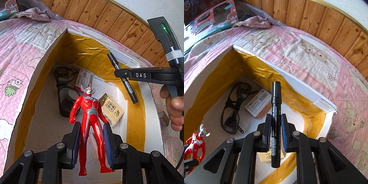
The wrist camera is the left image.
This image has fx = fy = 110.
Operator: Of the black marker at (122, 78) and the beige packet at (112, 111), which lies nearer to the camera? Answer in JSON.
Robot: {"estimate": "black marker"}
Operator: how wide is the staple box at (82, 80), more than 7 cm? Answer in JSON.
Robot: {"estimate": false}
Operator: Q: distance between the staple box at (82, 80) and the black marker at (122, 78) (cm)? Answer in JSON.
Robot: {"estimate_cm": 11.5}
